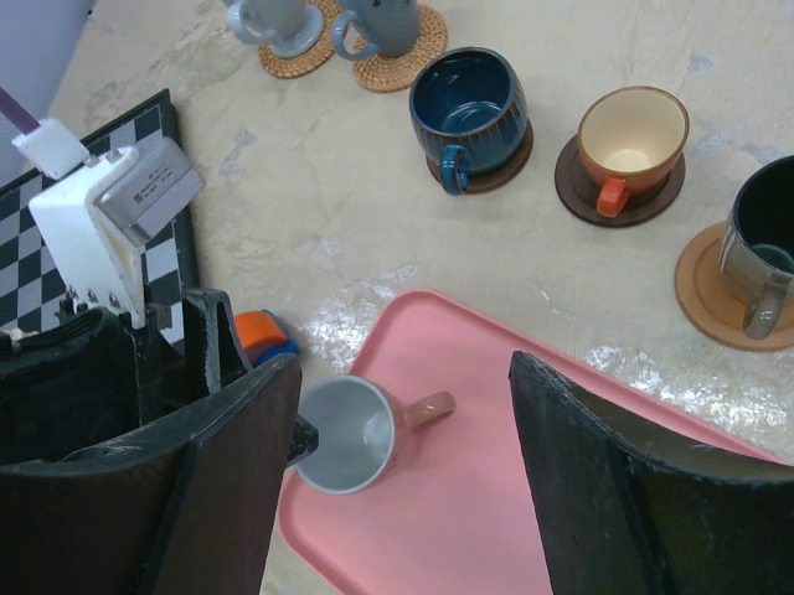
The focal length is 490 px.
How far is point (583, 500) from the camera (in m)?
0.089
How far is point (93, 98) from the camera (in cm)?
62.3
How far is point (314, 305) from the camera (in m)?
0.423
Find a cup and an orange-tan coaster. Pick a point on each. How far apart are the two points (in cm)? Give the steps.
Cup: at (633, 133), depth: about 30.6 cm
Orange-tan coaster: at (381, 74), depth: about 46.4 cm
Difference across the image: about 20.1 cm
Depth difference = 46.4 - 30.6 = 15.8 cm
Straight-line distance = sqrt(difference across the image^2 + depth difference^2) = sqrt(20.1^2 + 15.8^2) = 25.6 cm
